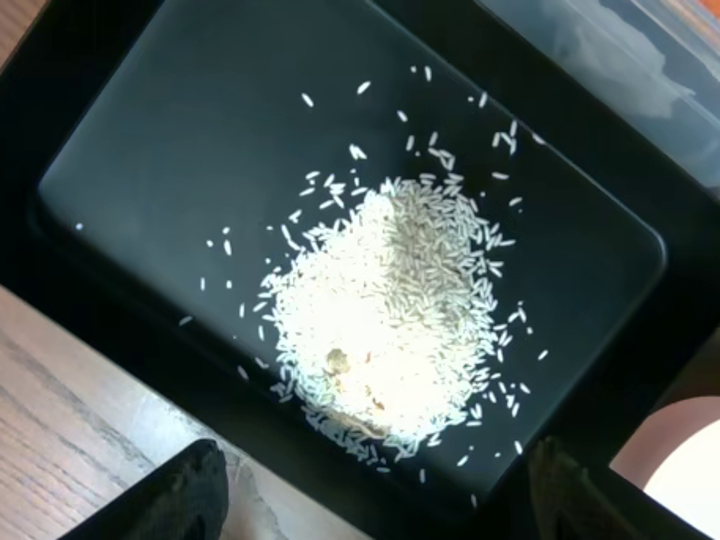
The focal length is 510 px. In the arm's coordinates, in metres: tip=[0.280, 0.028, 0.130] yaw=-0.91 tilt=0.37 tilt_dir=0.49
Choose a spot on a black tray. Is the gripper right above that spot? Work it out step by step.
Black tray: at (159, 164)
Going straight down, the gripper lands at: (353, 333)
Gap right in the picture ~ -0.084 m
Gap up in the picture ~ 0.074 m
Picture right, in the arm's axes = (cos(yaw), sin(yaw)) = (cos(-0.91), sin(-0.91)) = (0.614, -0.790)
Picture up, in the arm's axes = (-sin(yaw), cos(yaw)) = (0.790, 0.614)
Move = gap right * picture right + gap up * picture up = -0.084 * (0.614, -0.790) + 0.074 * (0.790, 0.614) = (0.007, 0.112) m
Goal = tip + move = (0.280, 0.028) + (0.007, 0.112) = (0.287, 0.140) m
Length of the move = sqrt(0.007**2 + 0.112**2) = 0.112 m
Lined up (within 0.02 m)? 0.112 >= 0.02, so no
